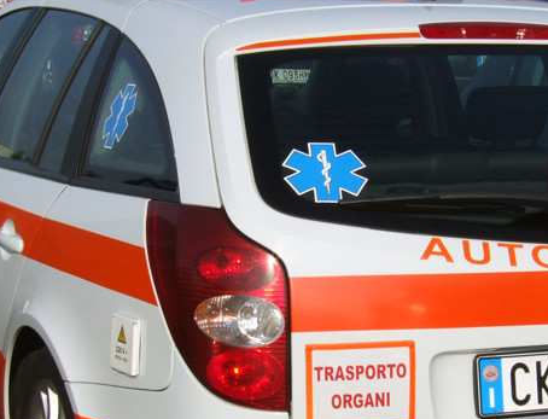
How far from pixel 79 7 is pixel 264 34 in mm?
1068

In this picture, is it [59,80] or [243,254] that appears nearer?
[243,254]

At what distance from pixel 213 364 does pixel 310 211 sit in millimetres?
388

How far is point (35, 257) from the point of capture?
130 inches

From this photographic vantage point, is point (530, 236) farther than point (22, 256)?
No

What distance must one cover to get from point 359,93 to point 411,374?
69 centimetres

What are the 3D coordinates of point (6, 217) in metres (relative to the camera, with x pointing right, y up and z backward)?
(-0.77, -0.03, -3.56)

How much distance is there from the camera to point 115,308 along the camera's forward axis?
2851mm

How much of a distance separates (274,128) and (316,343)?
0.51 m

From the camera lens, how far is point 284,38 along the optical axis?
9.45 ft

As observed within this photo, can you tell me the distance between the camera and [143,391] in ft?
8.97

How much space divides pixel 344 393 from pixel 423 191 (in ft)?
1.60

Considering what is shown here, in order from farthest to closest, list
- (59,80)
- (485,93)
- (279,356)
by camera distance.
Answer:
1. (59,80)
2. (485,93)
3. (279,356)

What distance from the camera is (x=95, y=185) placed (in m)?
3.14

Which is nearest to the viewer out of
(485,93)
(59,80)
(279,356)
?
(279,356)

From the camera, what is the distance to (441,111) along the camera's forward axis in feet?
9.56

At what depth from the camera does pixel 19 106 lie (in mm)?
3873

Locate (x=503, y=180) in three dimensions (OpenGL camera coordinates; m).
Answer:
(0.53, 0.07, -2.82)

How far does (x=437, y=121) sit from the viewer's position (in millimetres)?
2885

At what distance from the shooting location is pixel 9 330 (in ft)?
11.2

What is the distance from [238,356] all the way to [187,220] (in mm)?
327

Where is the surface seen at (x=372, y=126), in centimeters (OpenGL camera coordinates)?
(23, 19, -284)

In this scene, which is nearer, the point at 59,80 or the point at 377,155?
the point at 377,155
